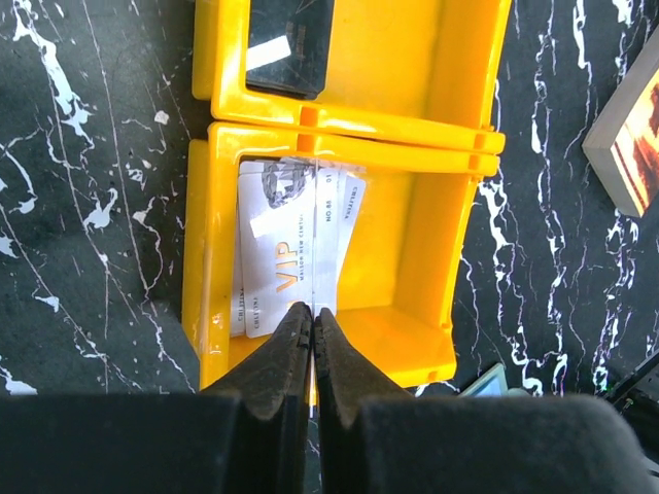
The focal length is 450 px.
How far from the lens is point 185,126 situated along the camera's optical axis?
0.217 m

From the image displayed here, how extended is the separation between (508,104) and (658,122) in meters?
0.166

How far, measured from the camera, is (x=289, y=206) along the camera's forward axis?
0.223 m

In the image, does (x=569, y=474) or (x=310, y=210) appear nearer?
(x=569, y=474)

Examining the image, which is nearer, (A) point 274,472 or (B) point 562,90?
(A) point 274,472

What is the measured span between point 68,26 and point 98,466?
0.211 metres

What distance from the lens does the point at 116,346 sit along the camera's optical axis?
0.751ft

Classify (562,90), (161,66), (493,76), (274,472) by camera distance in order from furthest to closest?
(562,90), (493,76), (161,66), (274,472)

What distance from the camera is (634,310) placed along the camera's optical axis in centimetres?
49.9

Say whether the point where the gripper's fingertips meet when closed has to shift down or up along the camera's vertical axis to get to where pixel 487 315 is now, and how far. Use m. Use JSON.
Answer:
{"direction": "down", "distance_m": 0.038}

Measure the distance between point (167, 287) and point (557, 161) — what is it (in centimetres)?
31.3

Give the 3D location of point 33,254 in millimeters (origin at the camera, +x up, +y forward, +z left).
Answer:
(-4, 199, 136)

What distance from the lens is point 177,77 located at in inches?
8.24

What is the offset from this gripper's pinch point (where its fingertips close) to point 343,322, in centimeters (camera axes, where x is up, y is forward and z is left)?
(-2.8, 12.6, -1.5)

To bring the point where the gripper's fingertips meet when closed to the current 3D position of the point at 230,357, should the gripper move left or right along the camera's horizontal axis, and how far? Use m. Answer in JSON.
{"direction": "left", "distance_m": 0.042}

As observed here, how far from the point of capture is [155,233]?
22.4cm

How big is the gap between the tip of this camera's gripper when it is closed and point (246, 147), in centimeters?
5.9

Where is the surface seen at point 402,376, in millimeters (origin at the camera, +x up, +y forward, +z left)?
(-66, 226, -37)

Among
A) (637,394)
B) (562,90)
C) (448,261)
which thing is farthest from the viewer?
(637,394)

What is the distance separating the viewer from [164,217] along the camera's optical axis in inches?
8.80

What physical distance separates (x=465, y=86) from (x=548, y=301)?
0.244 m

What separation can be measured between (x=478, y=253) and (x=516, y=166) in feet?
0.235

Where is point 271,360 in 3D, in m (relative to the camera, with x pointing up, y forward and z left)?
(-0.023, 0.089, 0.012)

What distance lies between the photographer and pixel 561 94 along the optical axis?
343 mm

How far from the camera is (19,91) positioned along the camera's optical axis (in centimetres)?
18.1

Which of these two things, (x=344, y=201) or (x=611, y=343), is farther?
(x=611, y=343)

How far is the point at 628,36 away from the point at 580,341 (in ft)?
0.931
